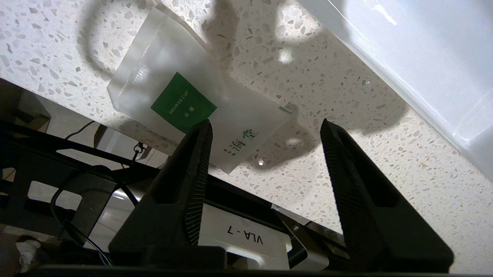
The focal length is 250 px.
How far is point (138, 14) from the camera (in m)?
0.128
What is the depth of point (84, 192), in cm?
30.1
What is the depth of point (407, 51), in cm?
29.0
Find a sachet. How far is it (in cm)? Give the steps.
Pixel: (184, 99)
Edges: (127, 52), (268, 136)
Span in the image = sqrt((268 - 127)^2 + (136 - 52)^2) = 164 px
True span: about 9.3 cm
Depth = focal length * true span / span in the image = 250 * 9.3 / 164 = 14.2 cm
